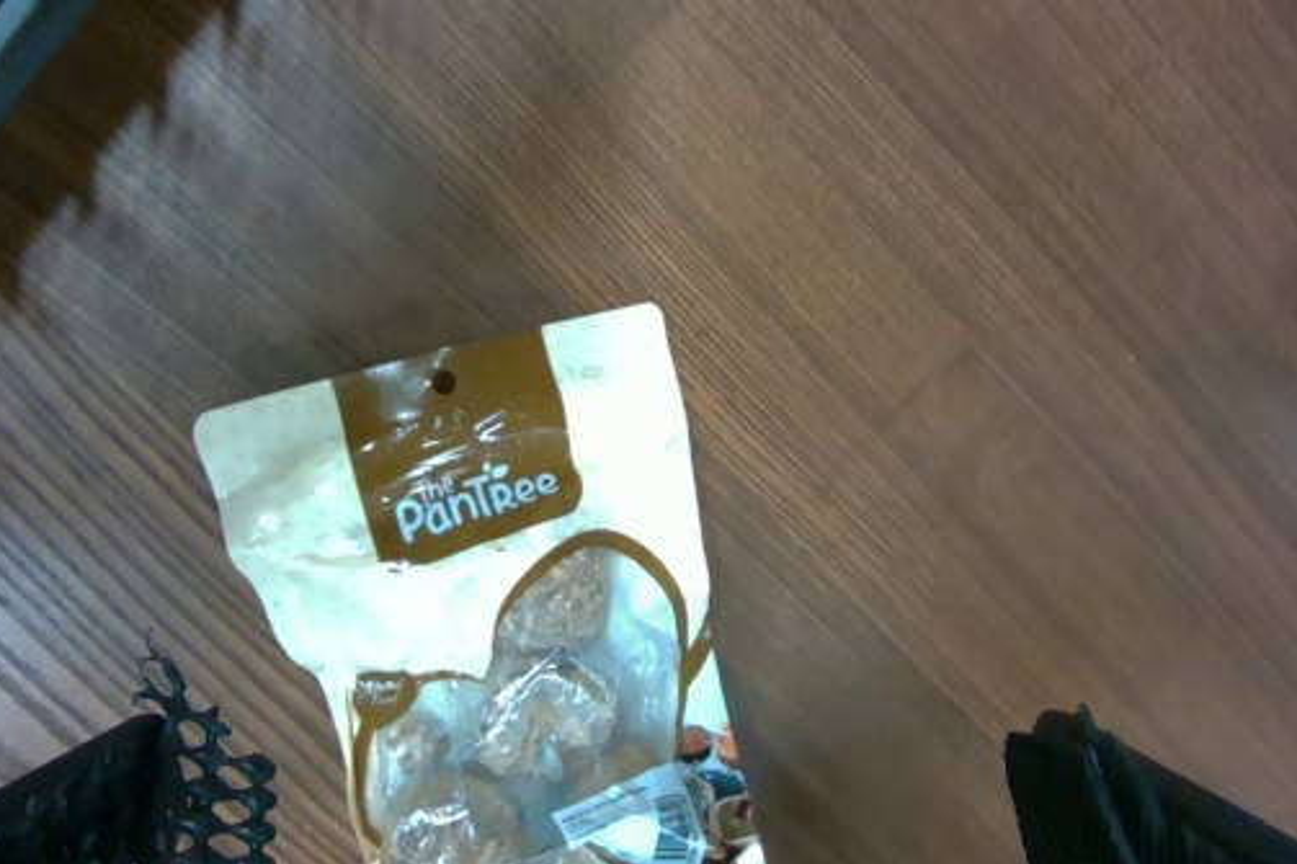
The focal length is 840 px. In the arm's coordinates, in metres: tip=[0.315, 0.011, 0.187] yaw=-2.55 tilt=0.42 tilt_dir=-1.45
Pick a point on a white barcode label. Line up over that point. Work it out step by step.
White barcode label: at (635, 821)
Spot straight below the gripper: (493, 527)
Gap right in the picture ≈ 0.044 m
Gap up in the picture ≈ -0.096 m
Picture right, in the arm's axes = (cos(yaw), sin(yaw)) = (cos(-2.55), sin(-2.55)) = (-0.830, -0.558)
Picture up, in the arm's axes = (-sin(yaw), cos(yaw)) = (0.558, -0.830)
Move = gap right * picture right + gap up * picture up = 0.044 * (-0.830, -0.558) + (-0.096) * (0.558, -0.830) = (-0.090, 0.055) m
Target = tip + move = (0.315, 0.011) + (-0.090, 0.055) = (0.225, 0.066) m
Distance to move = sqrt((-0.090)^2 + 0.055^2) = 0.105 m
Already lined up (within 0.02 m)? 0.105 >= 0.02, so no
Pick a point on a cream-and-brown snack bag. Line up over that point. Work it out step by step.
Cream-and-brown snack bag: at (457, 486)
Spot straight below the gripper: (493, 527)
Gap right in the picture ≈ -0.011 m
Gap up in the picture ≈ 0.014 m
Picture right, in the arm's axes = (cos(yaw), sin(yaw)) = (cos(-2.55), sin(-2.55)) = (-0.830, -0.558)
Picture up, in the arm's axes = (-sin(yaw), cos(yaw)) = (0.558, -0.830)
Move = gap right * picture right + gap up * picture up = -0.011 * (-0.830, -0.558) + 0.014 * (0.558, -0.830) = (0.017, -0.005) m
Target = tip + move = (0.315, 0.011) + (0.017, -0.005) = (0.332, 0.006) m
Distance to move = sqrt(0.017^2 + (-0.005)^2) = 0.018 m
Already lined up (within 0.02 m)? 0.018 < 0.02, so yes
